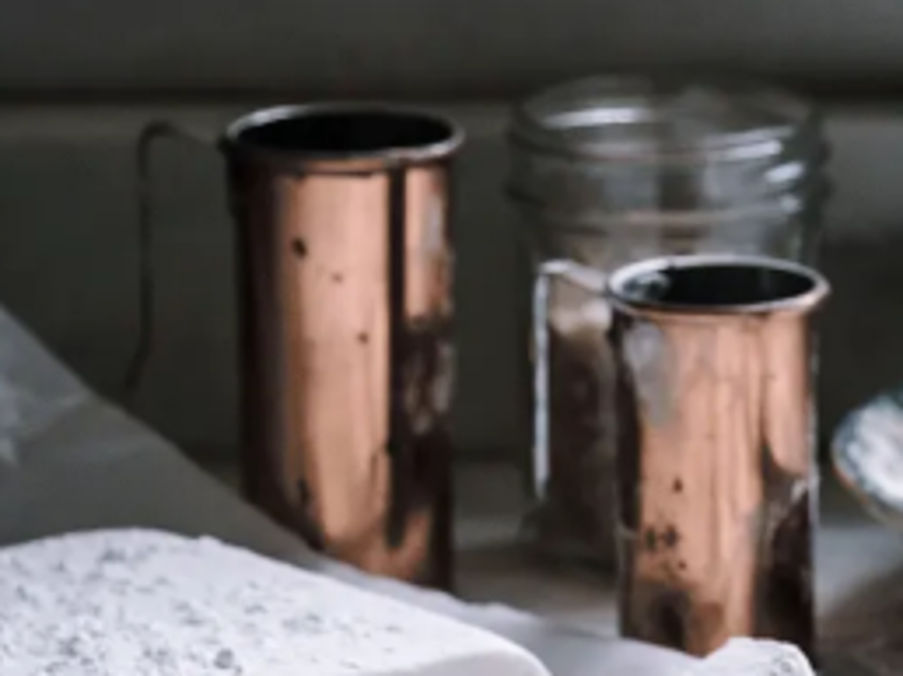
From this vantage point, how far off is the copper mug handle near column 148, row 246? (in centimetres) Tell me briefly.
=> Around 127.8 cm.
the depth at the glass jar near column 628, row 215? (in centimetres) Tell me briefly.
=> 116.4 cm or so.
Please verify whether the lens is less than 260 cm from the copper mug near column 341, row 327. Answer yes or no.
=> yes
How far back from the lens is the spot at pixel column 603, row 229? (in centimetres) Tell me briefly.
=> 116.7 cm from the camera.
